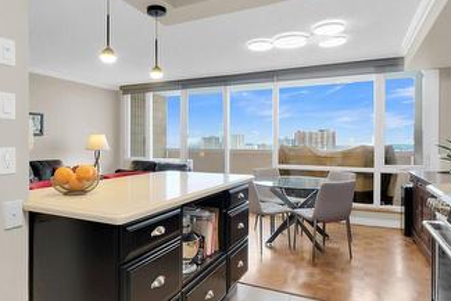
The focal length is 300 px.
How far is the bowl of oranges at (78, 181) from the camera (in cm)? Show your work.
Edge pixels: (51, 182), (99, 177)
Real size ~ 25.9 cm
Size in pixels = sqrt((99 - 51)**2 + (182 - 177)**2) = 48 px
Depth = focal length * real size / size in pixels = 300 * 25.9 / 48 = 161.9 cm
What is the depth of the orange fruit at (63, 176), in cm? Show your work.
Edge pixels: (53, 176), (75, 176)
Real size ~ 11.7 cm
Size in pixels = 75 - 53 = 22 px
Depth = focal length * real size / size in pixels = 300 * 11.7 / 22 = 159.5 cm
